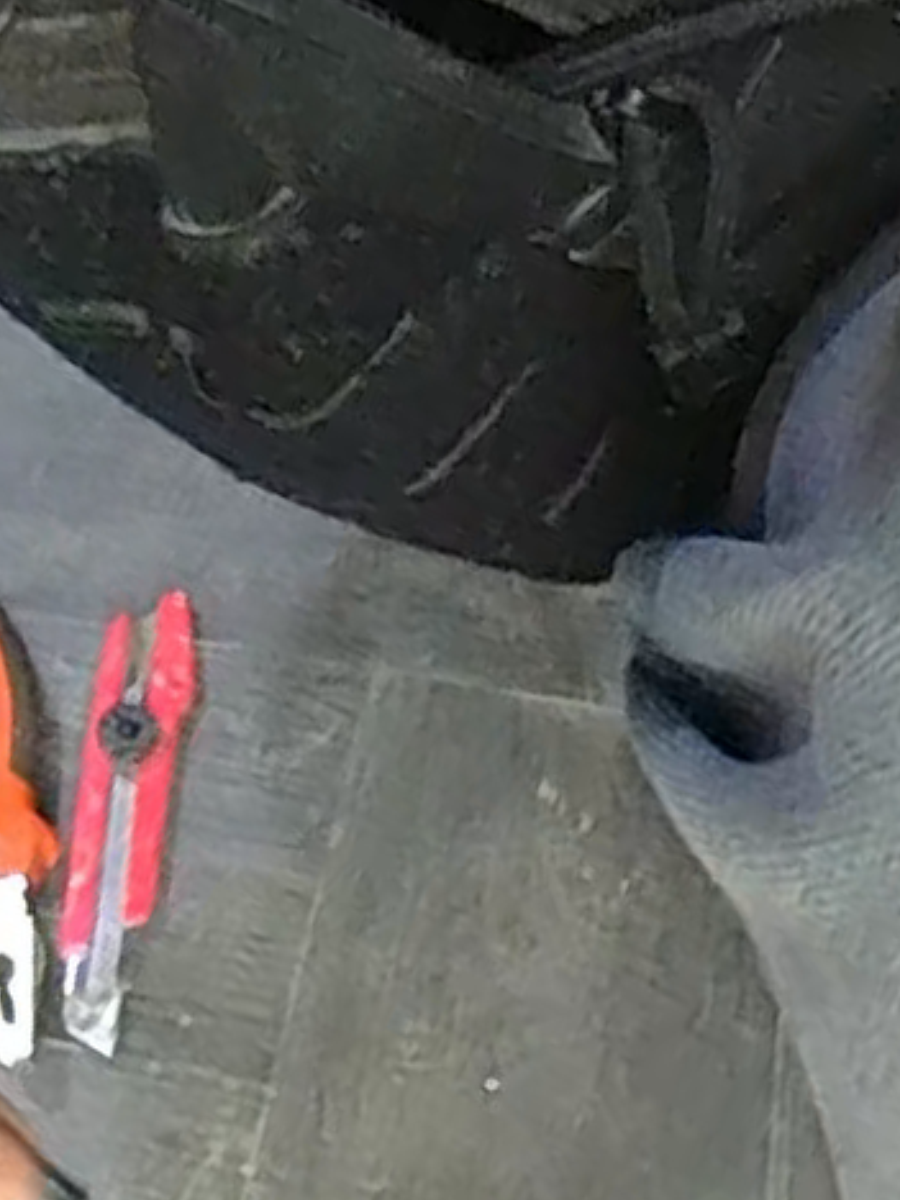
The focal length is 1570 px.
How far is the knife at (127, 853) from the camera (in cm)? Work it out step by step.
Edges: (168, 592), (77, 1044)
Real span parallel to the image plane ≈ 16.1 cm
Span in the image = √((168 - 77)² + (1044 - 592)²) = 461 px
Distance from the camera = focal length × real span / span in the image = 1570 × 16.1 / 461 = 54.8 cm
